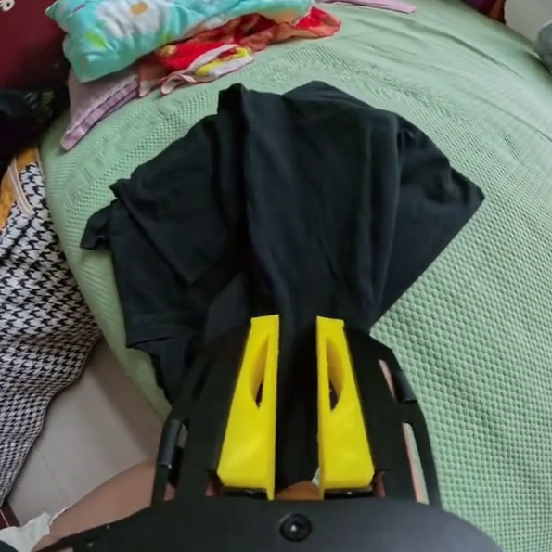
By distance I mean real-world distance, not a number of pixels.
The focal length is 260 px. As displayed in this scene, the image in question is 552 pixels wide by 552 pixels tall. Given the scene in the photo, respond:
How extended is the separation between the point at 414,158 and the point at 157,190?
282 mm

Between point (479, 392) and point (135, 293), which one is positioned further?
point (135, 293)

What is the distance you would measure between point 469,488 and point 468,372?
0.122m

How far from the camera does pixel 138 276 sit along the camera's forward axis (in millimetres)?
257

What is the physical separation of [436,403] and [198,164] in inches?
13.66

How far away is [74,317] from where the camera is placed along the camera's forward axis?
0.549m

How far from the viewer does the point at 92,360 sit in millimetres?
693

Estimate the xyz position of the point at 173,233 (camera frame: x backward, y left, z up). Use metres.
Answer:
(-0.266, 0.107, 0.047)

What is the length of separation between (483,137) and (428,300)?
0.286 m

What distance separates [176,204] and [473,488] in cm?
42.9

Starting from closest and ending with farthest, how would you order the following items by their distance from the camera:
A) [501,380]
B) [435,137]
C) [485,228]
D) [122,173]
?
[501,380]
[485,228]
[435,137]
[122,173]

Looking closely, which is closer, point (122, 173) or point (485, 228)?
point (485, 228)

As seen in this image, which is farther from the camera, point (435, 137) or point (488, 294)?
point (435, 137)

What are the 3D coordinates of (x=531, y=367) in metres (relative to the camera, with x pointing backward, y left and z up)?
(-0.174, -0.267, -0.081)

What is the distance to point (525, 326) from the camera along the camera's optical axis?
0.626 feet

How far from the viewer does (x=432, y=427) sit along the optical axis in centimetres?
18.2

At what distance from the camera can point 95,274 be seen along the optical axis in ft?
0.980

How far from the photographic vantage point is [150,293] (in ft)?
0.819

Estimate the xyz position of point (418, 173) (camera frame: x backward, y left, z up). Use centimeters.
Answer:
(-24.3, -14.6, 11.6)

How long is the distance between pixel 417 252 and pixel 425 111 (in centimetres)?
25.2

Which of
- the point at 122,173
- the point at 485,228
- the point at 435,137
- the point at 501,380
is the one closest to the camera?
the point at 501,380

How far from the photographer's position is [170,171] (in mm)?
280

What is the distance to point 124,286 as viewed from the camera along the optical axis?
0.254 m
